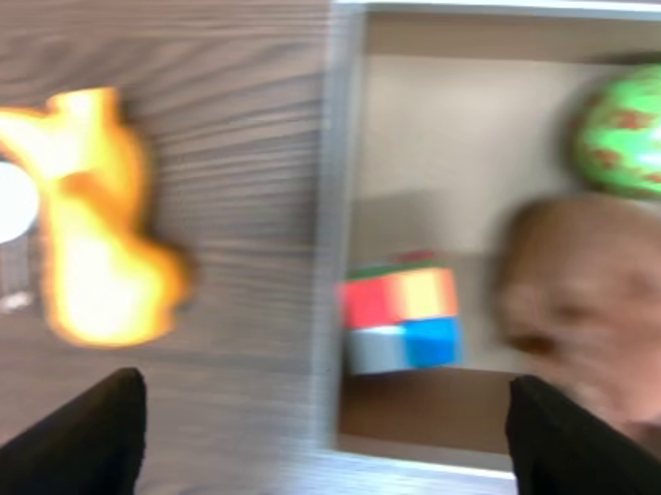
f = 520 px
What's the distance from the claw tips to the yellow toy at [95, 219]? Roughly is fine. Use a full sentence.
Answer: The yellow toy at [95, 219] lies roughly 20 cm from the fingertips.
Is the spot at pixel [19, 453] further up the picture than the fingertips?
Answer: No.
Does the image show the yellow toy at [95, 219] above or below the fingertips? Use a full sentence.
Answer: In the image, the yellow toy at [95, 219] is above the fingertips.
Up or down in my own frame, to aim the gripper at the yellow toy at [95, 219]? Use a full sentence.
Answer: In the end effector's frame, the vertical direction toward the yellow toy at [95, 219] is down.
